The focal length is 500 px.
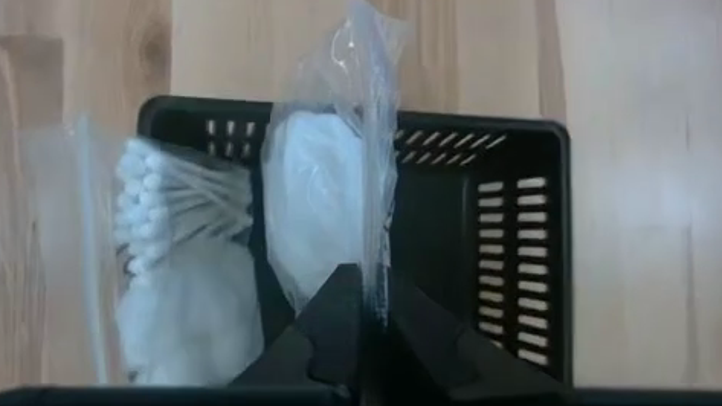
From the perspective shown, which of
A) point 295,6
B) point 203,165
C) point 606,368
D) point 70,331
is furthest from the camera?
point 606,368

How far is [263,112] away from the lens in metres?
0.166

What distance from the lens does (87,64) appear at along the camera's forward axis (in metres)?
0.198

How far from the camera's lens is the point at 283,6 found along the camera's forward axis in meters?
0.222

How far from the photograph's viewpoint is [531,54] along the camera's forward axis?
0.256 m

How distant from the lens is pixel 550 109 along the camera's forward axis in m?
0.257

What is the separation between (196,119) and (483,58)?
150 millimetres

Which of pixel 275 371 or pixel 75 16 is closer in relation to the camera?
pixel 275 371

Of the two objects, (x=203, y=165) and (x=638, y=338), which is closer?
(x=203, y=165)

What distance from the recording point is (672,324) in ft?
0.884

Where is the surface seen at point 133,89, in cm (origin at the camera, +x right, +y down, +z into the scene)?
(-9.7, -4.8, 20.2)

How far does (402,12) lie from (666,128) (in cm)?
15.7

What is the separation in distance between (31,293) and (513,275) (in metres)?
0.197

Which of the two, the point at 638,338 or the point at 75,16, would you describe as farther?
the point at 638,338

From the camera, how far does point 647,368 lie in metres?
0.263

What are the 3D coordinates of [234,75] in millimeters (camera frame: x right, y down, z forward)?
(-56, -56, 214)

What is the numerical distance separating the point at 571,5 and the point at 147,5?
0.211 m

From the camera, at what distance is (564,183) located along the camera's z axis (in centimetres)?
19.3

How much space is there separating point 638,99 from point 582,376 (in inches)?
5.78

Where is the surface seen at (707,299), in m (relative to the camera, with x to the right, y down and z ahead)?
(0.183, 0.052, 0.276)

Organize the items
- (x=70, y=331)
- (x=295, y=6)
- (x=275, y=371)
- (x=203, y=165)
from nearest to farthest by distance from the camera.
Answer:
(x=275, y=371)
(x=203, y=165)
(x=70, y=331)
(x=295, y=6)

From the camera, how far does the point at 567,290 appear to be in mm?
190

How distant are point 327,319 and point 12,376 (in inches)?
7.01
